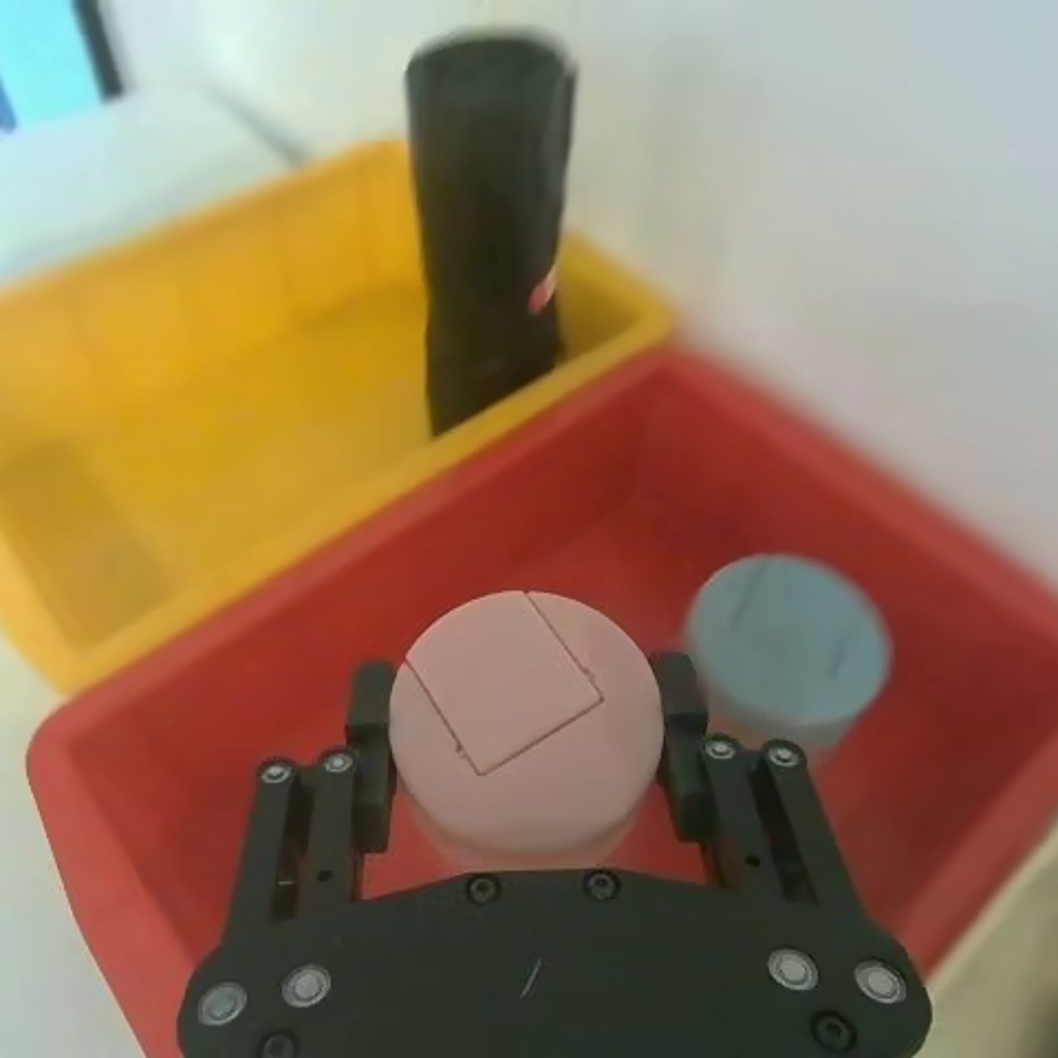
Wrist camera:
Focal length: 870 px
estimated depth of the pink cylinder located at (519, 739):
15.4 cm
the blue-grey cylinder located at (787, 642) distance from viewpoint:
21.3 cm
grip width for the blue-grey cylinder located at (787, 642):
4.7 cm
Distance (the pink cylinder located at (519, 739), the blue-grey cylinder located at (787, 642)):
9.1 cm
